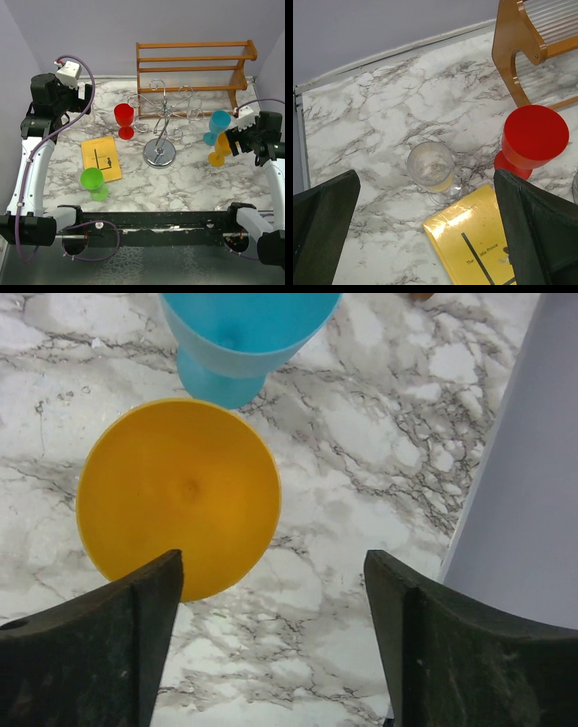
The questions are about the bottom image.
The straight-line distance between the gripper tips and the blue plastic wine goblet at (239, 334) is 17.4 cm.
